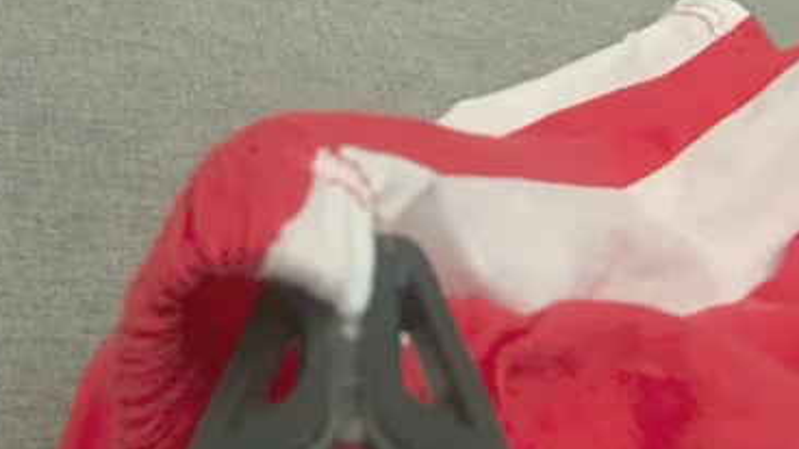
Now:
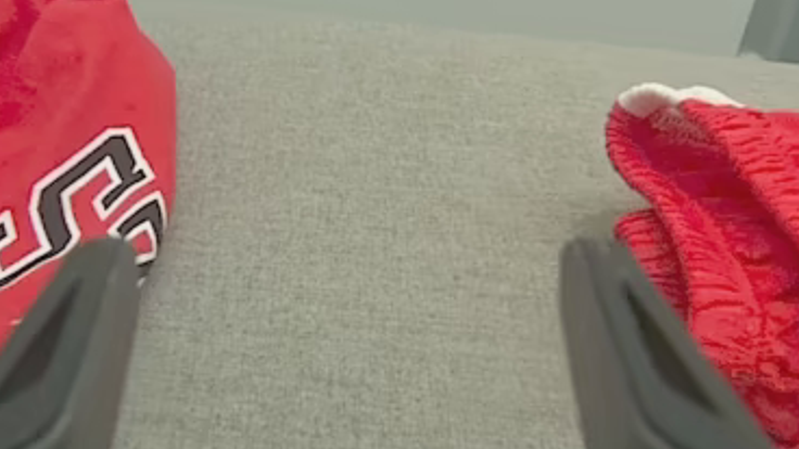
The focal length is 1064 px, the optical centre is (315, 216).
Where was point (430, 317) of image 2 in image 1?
out of view
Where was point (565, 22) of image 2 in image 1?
out of view
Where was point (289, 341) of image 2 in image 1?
out of view
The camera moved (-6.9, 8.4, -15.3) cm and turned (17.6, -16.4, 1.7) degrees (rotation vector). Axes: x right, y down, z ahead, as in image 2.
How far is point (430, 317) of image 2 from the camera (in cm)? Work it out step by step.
Match in image 1: out of view, so can't triangulate
Estimated depth ≈ 29.3 cm
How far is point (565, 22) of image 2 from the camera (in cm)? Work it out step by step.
Match in image 1: out of view, so can't triangulate
Estimated depth ≈ 81.2 cm
